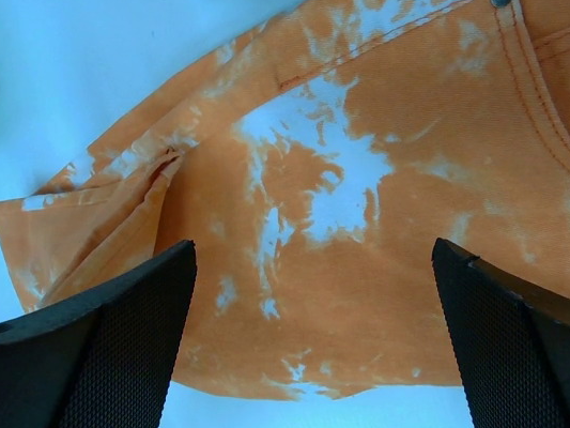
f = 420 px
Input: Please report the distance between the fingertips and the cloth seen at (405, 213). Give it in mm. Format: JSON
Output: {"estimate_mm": 78}
